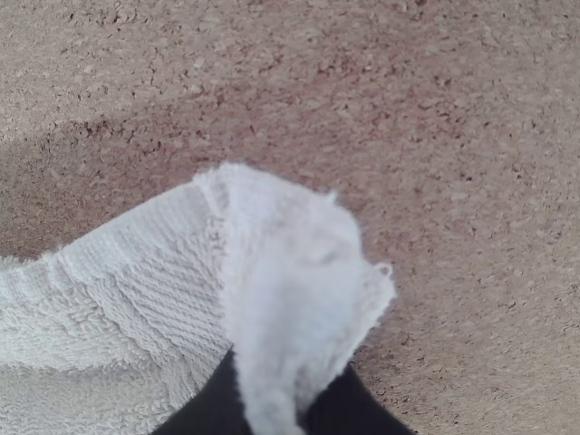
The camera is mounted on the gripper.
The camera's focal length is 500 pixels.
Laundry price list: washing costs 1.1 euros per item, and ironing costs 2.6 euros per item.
In this image, is the towel at pixel [137, 300] over 41 mm away from the camera?
yes

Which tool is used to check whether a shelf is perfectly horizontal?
A spirit level

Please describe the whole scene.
A white cloth with a looped, ribbed texture reaches from the left side to the bottom middle of the view, with one corner bunched up close to the camera. Behind it is a brown, speckled surface that looks like cork, with a faint reddish patch toward the top. Dark shapes, probably the gripper, show at the bottom edge.

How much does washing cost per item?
1.1 euros

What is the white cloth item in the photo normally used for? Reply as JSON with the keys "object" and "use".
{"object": "towel", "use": "drying or wiping things"}

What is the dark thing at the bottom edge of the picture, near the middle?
Probably the gripper's fingers

